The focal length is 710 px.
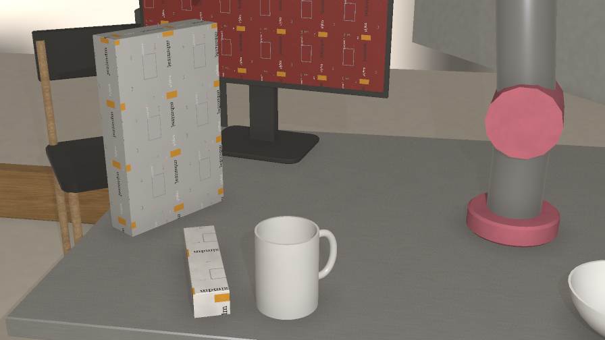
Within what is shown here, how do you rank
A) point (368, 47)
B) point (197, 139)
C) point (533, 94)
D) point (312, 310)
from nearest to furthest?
point (312, 310) → point (533, 94) → point (197, 139) → point (368, 47)

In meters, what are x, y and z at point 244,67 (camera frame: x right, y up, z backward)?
(-0.119, 0.212, -1.457)

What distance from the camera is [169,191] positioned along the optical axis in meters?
1.15

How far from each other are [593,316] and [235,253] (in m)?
0.50

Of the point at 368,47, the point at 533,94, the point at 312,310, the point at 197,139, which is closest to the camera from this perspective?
the point at 312,310

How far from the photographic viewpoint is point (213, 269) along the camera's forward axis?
951mm

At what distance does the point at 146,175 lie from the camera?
1.10 metres

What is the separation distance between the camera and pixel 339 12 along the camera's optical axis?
1.35 m

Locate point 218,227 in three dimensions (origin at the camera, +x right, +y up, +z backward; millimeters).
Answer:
(-136, -94, -1148)

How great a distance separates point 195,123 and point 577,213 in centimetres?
66.3

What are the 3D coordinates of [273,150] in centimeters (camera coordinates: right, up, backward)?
(-6.0, 4.1, -146.0)

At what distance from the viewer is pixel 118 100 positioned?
3.393 feet

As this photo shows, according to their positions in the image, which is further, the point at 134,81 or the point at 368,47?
the point at 368,47

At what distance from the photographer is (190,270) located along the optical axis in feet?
3.11

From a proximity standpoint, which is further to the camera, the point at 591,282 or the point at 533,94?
the point at 533,94

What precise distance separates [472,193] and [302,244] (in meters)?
0.52

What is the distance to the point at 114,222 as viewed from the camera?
3.740ft

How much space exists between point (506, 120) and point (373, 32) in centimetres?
39.5

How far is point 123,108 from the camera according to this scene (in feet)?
3.41

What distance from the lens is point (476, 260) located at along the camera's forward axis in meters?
1.05

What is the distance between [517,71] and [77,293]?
0.69 meters

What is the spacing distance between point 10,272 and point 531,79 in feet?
6.93

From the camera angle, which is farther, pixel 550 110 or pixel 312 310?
pixel 550 110
